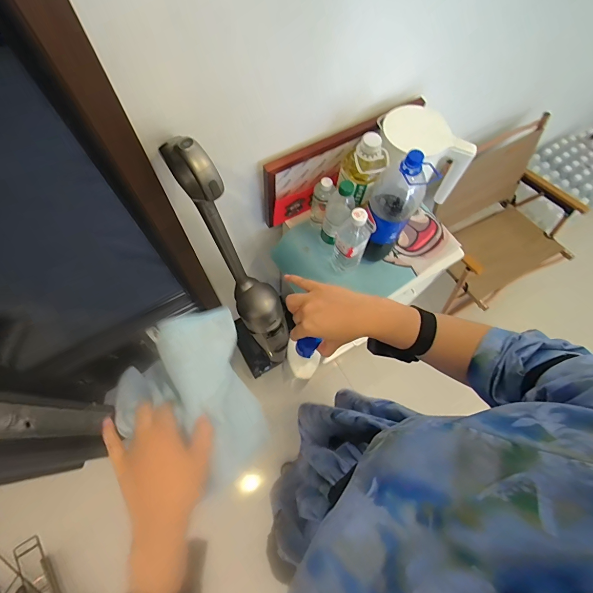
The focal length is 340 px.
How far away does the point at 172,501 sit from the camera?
31.7cm

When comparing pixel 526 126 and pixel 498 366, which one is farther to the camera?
pixel 526 126

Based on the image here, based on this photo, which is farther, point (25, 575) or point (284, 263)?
point (25, 575)

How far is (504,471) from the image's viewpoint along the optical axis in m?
0.23

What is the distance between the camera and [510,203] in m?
1.44

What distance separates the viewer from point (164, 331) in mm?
371

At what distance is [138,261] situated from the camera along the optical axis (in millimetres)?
1459

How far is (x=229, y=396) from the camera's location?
1.290ft

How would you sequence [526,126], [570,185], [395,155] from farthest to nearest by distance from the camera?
[570,185] → [526,126] → [395,155]

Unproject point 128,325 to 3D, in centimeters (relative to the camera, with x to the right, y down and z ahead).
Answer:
(-72.0, 12.0, 143.0)

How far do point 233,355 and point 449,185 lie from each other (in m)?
1.03

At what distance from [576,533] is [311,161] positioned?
0.74 meters

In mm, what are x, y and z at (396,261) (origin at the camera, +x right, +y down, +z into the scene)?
(264, -93, 888)

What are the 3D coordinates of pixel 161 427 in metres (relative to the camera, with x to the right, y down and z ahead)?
(-0.137, 0.132, 0.343)

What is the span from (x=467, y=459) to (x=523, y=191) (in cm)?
150.3

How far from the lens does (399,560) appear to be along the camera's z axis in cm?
23.5

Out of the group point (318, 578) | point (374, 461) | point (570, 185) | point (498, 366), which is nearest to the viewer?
point (318, 578)

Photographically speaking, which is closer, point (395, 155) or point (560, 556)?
point (560, 556)

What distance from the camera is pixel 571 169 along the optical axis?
1482 millimetres

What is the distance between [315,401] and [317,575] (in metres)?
1.20

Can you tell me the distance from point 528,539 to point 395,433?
0.13 m

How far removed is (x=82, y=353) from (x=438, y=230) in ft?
4.68

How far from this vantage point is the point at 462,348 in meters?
0.42
